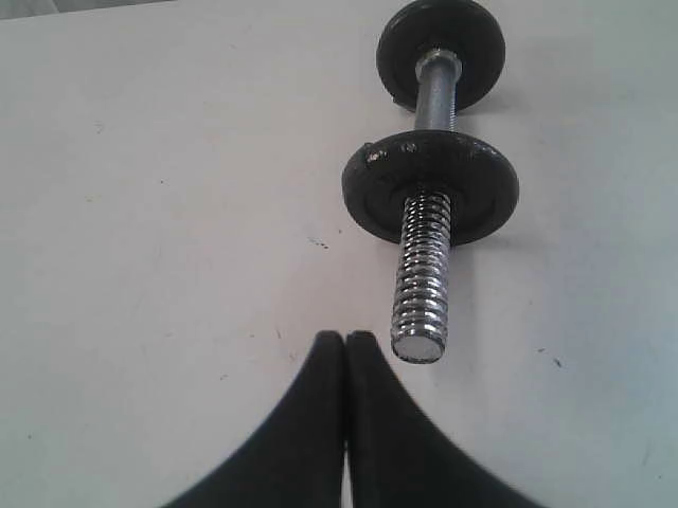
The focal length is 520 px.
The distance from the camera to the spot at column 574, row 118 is 390 mm.
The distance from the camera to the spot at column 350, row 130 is 416 mm.
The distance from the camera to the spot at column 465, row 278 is 292 mm.
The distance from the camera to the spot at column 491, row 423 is 231 mm.
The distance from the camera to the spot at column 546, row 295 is 278 mm.
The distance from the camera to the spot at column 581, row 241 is 303 mm.
